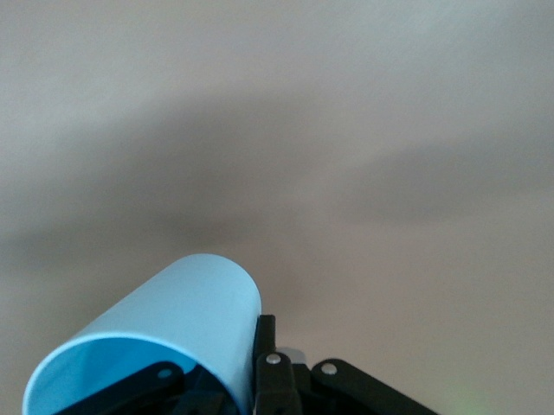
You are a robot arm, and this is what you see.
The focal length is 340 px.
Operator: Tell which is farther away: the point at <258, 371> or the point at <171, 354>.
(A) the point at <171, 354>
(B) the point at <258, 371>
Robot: A
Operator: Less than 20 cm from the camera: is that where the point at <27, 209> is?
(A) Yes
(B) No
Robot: B
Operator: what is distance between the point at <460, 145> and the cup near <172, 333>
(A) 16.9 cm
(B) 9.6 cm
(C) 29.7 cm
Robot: C
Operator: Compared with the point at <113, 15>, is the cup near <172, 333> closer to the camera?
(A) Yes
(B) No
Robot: A
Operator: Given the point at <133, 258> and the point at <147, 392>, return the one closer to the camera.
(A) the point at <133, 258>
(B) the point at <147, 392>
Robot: B
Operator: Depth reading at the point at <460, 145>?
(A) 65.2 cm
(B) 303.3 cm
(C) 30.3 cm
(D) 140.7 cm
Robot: C
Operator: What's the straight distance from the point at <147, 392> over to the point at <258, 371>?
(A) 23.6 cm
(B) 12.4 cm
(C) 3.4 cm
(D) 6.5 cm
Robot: C
